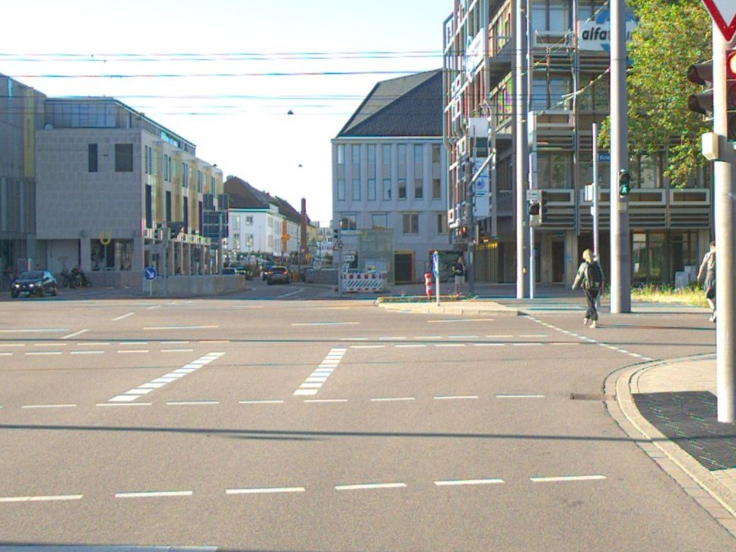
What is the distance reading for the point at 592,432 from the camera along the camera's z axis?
10.6m

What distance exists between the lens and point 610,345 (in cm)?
2025

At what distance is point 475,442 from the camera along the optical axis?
10077mm

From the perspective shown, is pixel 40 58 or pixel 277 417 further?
pixel 40 58

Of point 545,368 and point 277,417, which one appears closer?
point 277,417

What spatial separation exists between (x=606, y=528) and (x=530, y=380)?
779 cm

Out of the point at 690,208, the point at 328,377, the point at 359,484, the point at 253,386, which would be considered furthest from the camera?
the point at 690,208

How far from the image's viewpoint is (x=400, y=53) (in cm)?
3407

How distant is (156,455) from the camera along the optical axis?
9369 mm

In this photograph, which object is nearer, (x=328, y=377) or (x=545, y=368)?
(x=328, y=377)

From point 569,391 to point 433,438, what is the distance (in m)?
3.81

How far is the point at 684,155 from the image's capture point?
61.4m

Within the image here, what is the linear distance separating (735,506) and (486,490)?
1591mm

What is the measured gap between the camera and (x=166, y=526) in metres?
7.09

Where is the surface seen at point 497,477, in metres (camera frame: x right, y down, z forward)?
(0.91, 1.35, 8.59)

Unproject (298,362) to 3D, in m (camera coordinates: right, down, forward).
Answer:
(-1.00, 1.19, 17.91)

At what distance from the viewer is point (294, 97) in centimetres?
3432

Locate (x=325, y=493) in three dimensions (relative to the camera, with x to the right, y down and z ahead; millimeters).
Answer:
(-266, 1333, 7967)

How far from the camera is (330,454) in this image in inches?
377

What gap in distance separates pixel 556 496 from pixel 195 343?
14.5 metres

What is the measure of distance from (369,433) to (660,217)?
57165 mm

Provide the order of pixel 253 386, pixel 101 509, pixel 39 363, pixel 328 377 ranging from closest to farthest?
pixel 101 509 → pixel 253 386 → pixel 328 377 → pixel 39 363

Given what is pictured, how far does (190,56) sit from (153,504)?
27.4m
